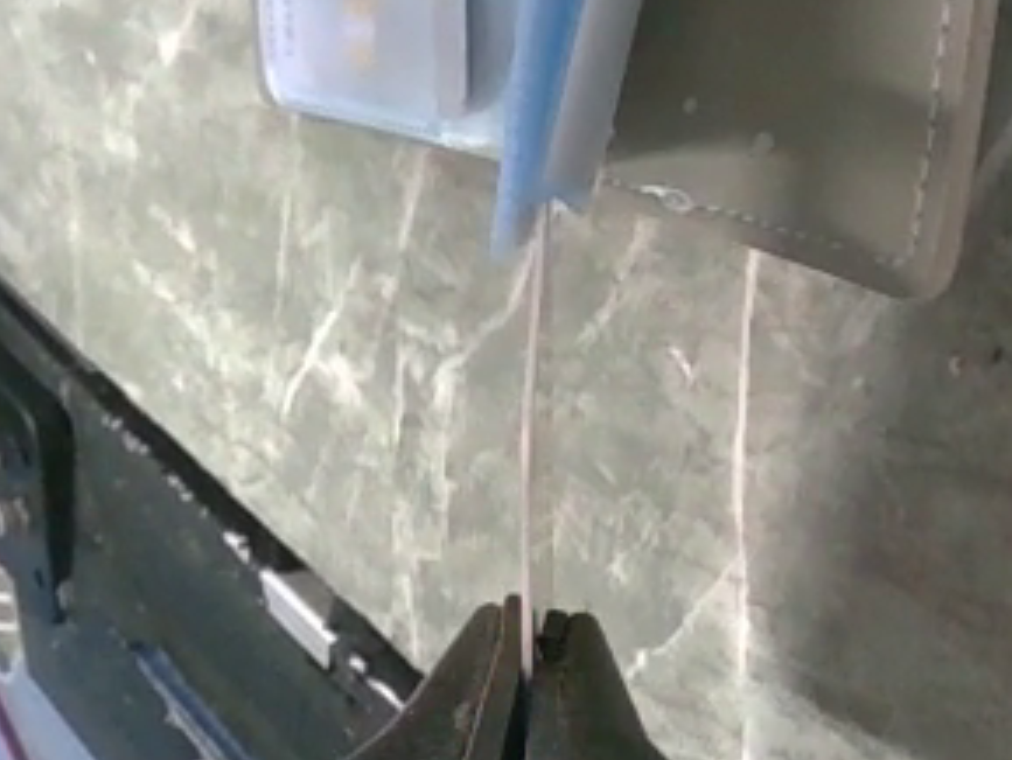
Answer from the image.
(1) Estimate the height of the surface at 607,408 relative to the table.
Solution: Its height is 0.0 inches.
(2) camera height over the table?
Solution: The camera is at 5.2 inches.
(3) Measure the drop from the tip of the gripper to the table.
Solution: I'd estimate 2.1 inches.
